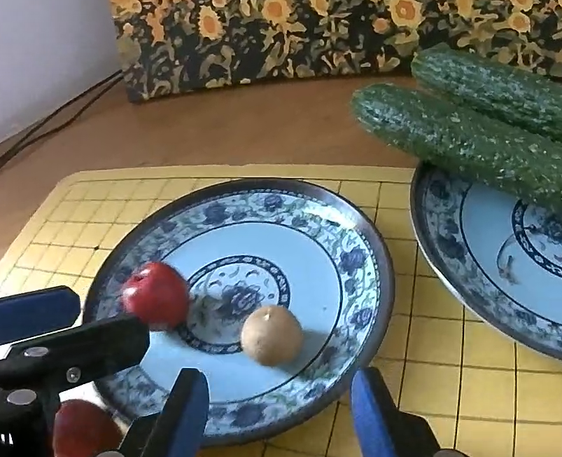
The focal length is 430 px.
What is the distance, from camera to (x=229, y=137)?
0.32m

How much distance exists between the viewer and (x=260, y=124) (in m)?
0.33

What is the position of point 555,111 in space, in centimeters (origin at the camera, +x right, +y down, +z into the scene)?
(14.2, -6.5, 18.6)

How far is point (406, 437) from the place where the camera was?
80mm

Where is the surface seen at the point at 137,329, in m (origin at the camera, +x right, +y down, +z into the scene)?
(-0.050, 0.034, 0.140)

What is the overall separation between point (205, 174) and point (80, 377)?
190 millimetres

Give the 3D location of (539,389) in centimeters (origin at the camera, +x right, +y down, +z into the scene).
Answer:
(10.3, 6.1, 13.9)

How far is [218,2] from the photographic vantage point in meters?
0.35

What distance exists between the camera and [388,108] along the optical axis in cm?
20.7

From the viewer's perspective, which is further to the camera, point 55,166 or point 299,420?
point 55,166

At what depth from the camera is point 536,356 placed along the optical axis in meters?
0.15

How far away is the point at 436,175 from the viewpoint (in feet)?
0.72

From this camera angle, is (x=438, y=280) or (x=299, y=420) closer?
(x=299, y=420)

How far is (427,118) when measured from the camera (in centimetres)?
19.5

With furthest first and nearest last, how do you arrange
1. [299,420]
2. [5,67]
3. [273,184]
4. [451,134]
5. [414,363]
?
[5,67] > [273,184] > [451,134] > [414,363] > [299,420]

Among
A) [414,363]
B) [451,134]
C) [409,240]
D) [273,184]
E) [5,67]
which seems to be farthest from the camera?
[5,67]

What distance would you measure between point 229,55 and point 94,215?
192mm

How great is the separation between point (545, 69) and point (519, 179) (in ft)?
0.72

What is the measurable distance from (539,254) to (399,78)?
21.5cm

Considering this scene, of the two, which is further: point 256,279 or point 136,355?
point 256,279

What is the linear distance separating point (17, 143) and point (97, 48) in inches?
5.71

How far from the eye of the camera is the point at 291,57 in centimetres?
35.9

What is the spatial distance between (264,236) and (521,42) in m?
0.28
